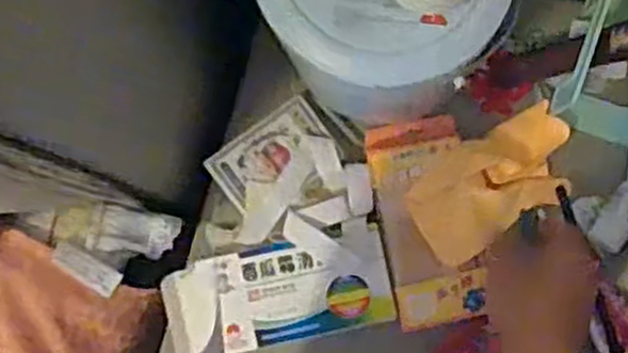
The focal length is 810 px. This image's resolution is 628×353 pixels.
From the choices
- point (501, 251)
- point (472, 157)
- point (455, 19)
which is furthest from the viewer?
point (472, 157)

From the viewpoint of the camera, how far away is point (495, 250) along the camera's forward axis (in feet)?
1.81

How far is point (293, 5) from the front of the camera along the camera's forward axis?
18.29 inches

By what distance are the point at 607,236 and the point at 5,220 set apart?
0.43 m

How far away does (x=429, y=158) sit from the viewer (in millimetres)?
635

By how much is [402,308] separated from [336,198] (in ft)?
0.33

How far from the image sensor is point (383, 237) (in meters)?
0.63

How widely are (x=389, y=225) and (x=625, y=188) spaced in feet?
0.63

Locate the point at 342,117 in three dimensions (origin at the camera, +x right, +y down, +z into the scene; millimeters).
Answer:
(25, -47, 661)

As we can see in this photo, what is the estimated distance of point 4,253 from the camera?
0.58 m

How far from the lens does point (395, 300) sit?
24.81 inches

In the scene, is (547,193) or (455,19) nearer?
(455,19)

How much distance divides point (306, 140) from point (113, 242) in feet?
0.51

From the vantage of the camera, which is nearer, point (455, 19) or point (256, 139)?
point (455, 19)

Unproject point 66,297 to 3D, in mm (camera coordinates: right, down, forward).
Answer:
(-160, 81, 596)

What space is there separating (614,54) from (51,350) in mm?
442

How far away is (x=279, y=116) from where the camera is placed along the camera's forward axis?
64.7 cm

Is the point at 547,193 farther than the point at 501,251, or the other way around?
the point at 547,193

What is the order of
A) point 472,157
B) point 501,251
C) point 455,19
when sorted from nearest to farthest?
point 455,19, point 501,251, point 472,157

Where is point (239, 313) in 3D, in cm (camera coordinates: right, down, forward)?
(-5.2, 10.2, 63.4)

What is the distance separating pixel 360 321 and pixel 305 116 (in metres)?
0.16

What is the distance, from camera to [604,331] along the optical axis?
628 mm

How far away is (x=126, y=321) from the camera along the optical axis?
2.050ft
